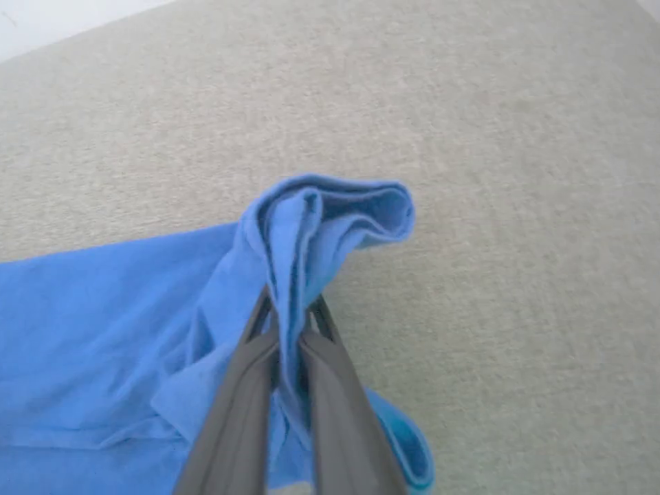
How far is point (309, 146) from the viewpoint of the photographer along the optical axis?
0.649ft

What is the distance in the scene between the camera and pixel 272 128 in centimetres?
20.6

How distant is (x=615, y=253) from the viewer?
0.549 feet

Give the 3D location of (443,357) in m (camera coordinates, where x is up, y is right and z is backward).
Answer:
(-0.048, 0.049, -0.156)

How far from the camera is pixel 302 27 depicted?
0.25 meters

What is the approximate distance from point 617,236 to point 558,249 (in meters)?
0.03

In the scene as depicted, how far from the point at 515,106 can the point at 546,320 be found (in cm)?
12.0

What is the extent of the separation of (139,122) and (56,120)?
80mm

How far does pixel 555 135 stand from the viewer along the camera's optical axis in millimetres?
193

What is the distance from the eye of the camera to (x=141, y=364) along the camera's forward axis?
0.15 meters

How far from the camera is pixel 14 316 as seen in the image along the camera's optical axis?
16.1 centimetres

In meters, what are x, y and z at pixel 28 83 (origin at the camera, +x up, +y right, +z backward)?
(0.149, -0.271, -0.268)

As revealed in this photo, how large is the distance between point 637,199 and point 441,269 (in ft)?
0.34

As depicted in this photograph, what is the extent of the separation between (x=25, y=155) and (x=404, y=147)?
268 mm

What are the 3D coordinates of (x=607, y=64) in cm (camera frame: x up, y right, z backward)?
(11.0, 16.6, -21.4)

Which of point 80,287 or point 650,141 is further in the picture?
point 650,141

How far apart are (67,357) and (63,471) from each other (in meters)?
0.05

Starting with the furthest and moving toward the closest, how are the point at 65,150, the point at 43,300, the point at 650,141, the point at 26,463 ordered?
the point at 65,150 → the point at 650,141 → the point at 43,300 → the point at 26,463

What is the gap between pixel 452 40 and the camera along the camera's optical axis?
227 mm

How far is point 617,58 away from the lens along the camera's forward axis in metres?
0.21

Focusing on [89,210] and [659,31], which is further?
[659,31]

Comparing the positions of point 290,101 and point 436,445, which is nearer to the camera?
point 436,445

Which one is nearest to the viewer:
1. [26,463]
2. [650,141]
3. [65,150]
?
[26,463]
